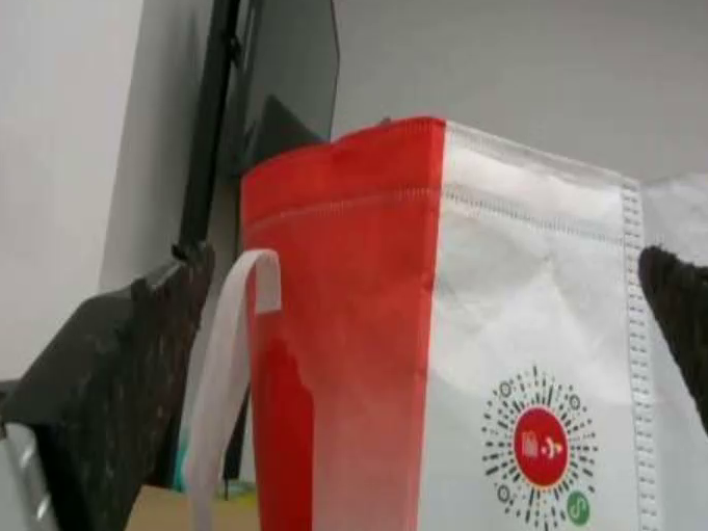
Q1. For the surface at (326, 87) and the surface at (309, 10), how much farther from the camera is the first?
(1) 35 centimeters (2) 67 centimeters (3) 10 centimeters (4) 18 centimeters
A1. (1) 35 centimeters

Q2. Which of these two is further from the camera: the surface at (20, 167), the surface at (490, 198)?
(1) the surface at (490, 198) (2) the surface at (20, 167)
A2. (2) the surface at (20, 167)

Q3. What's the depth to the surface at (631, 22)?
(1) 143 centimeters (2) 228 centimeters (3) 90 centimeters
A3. (2) 228 centimeters

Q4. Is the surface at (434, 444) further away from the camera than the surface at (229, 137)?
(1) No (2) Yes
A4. (1) No

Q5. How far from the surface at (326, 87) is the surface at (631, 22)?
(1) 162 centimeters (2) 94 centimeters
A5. (1) 162 centimeters

